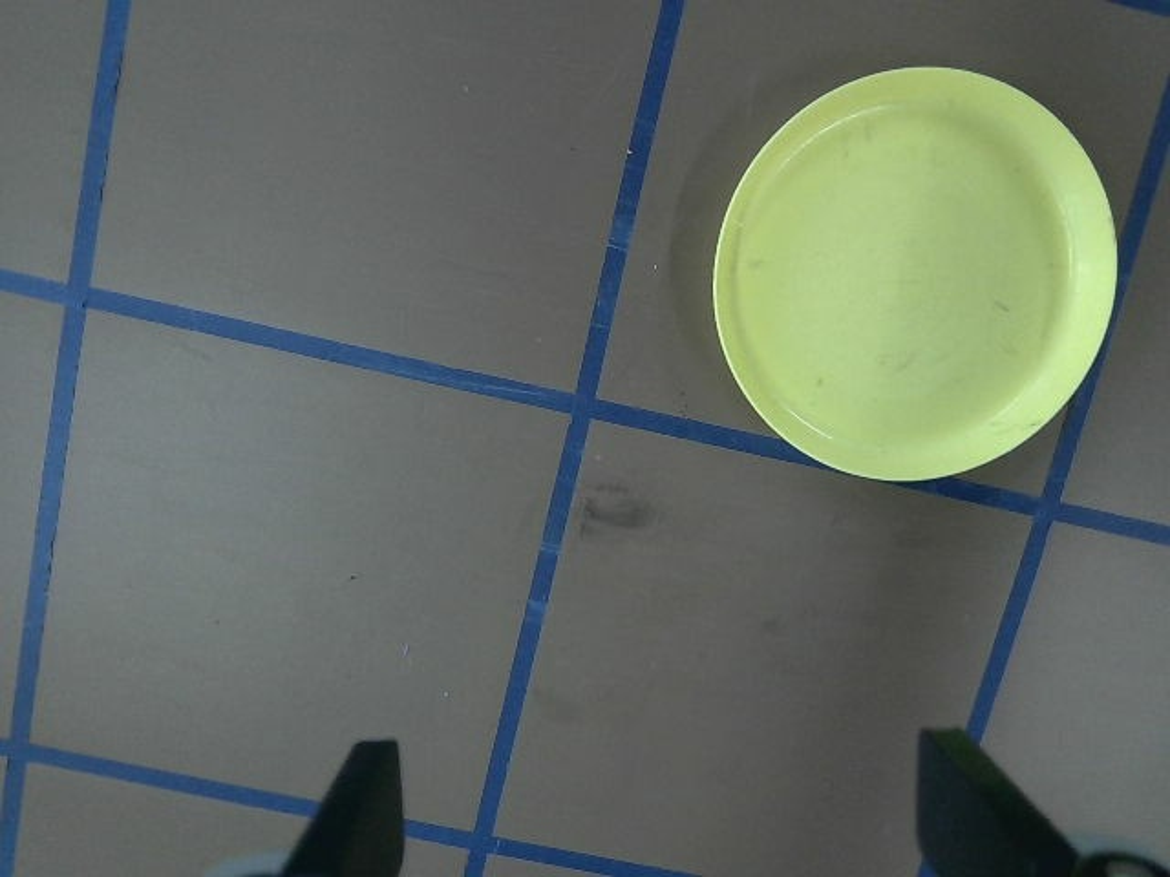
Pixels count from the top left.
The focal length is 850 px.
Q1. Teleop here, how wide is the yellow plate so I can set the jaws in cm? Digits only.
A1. 18.5

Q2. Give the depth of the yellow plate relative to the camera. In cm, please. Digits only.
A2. 39.9

